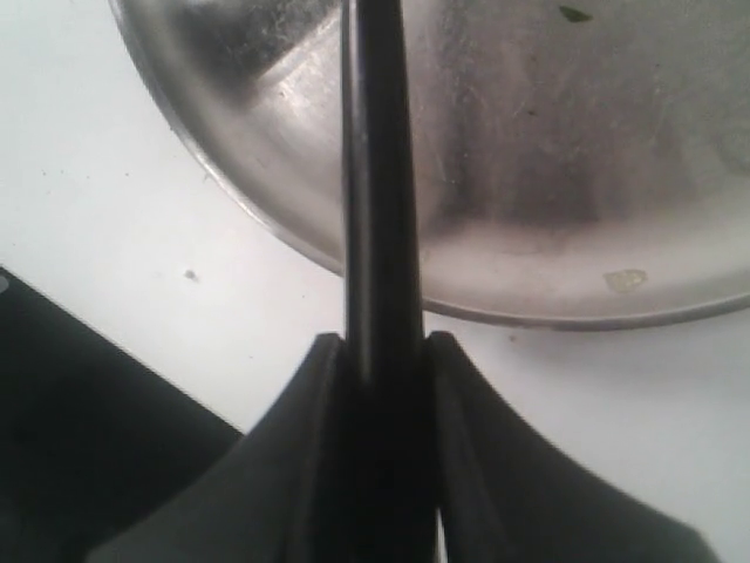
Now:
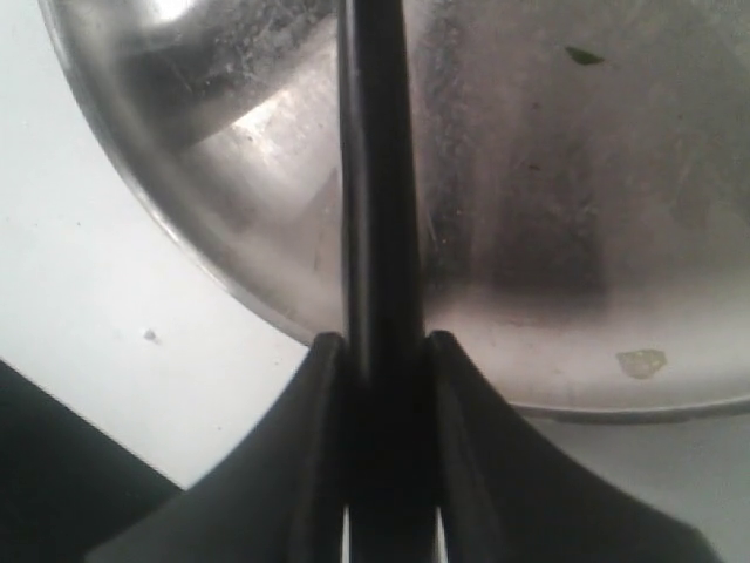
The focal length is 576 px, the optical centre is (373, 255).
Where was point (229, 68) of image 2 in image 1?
[264, 31]
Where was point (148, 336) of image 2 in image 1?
[187, 275]
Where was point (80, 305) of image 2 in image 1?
[126, 248]
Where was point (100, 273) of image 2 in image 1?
[144, 219]
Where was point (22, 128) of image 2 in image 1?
[76, 89]
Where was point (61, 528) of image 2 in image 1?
[102, 454]
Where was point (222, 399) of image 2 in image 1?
[254, 330]
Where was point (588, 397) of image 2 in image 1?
[584, 309]
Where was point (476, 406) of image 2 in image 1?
on the gripper
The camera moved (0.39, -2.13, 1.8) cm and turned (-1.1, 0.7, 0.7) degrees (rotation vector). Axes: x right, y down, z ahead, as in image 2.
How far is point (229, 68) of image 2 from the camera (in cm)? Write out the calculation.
Same point in image 1: (264, 31)
Lens distortion: small
Without the rotation = (264, 31) rotated by (1.1, -0.7, -0.7) degrees = (253, 19)
Parallax in y = 19 − 68 = -49 px
Pixels from centre = 19 − 255 = -236 px
Depth = (focal length × move down − pixels from centre × move ahead) ÷ parallax = (576 × (-2.13) − (-236) × 1.8) ÷ (-49) = (-1226.88 − (-424.8)) ÷ (-49) = -802.08 ÷ (-49) = 16.4 cm
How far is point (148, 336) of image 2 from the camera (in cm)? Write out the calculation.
Same point in image 1: (187, 275)
Lens distortion: small
Without the rotation = (187, 275) rotated by (1.1, -0.7, -0.7) degrees = (179, 266)
Parallax in y = 266 − 336 = -70 px
Pixels from centre = 266 − 255 = 11 px
Depth = (focal length × move down − pixels from centre × move ahead) ÷ parallax = (576 × (-2.13) − 11 × 1.8) ÷ (-70) = (-1226.88 − 19.8) ÷ (-70) = -1246.68 ÷ (-70) = 17.8 cm
